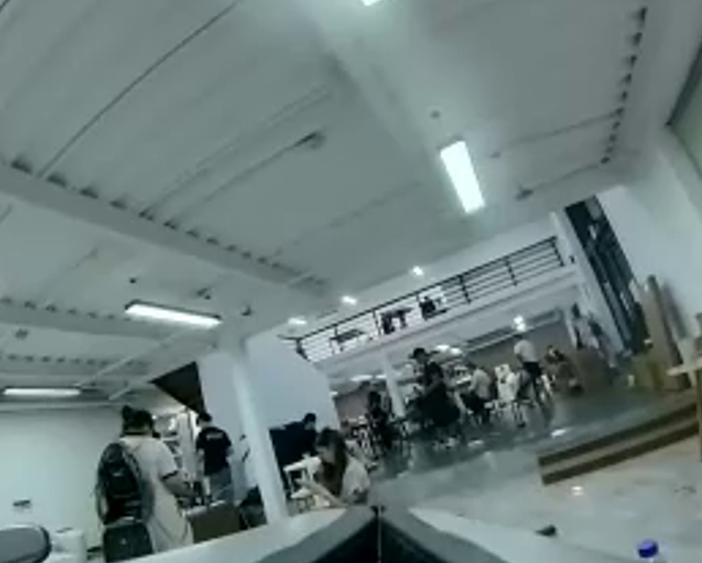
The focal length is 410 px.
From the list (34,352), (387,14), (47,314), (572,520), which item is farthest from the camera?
(34,352)

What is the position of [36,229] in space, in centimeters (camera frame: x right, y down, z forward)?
(-231.8, -40.4, 265.6)

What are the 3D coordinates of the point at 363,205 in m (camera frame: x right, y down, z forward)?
(0.108, -0.689, 3.691)

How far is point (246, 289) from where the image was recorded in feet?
15.32

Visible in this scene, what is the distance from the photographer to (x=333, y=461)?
7.940 ft

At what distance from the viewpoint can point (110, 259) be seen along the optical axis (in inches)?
131.48

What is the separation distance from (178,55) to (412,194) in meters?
2.38

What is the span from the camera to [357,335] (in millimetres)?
5460

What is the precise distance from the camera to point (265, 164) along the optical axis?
2.81m

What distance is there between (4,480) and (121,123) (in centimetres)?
529.7

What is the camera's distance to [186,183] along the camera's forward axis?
2.73m

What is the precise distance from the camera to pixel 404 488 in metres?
4.40

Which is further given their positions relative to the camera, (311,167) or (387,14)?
(311,167)

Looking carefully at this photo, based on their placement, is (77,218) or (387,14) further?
(77,218)

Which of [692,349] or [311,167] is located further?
[692,349]

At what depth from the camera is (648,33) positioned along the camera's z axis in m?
2.21

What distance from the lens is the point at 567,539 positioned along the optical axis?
2.01m

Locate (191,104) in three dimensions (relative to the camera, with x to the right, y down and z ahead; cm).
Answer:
(-87.9, -97.8, 213.0)

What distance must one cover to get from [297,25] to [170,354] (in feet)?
14.76

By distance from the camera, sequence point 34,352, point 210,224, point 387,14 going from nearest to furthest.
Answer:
point 387,14, point 210,224, point 34,352

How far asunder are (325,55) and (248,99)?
0.49 meters

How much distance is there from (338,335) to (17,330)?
3.91 m

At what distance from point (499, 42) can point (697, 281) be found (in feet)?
9.27
